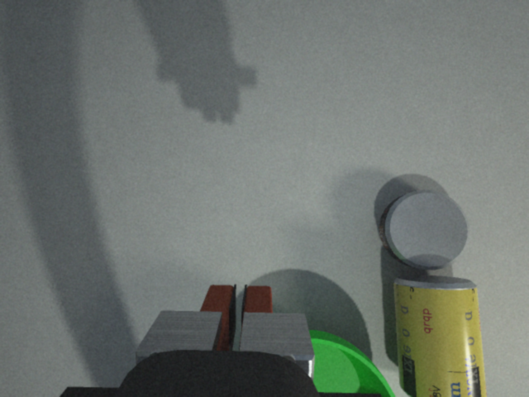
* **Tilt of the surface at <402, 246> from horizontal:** 0 deg
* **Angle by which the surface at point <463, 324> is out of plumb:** 75 deg
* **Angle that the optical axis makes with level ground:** 80 deg
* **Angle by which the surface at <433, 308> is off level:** 23 deg
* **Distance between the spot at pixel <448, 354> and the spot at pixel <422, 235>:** 0.11 m
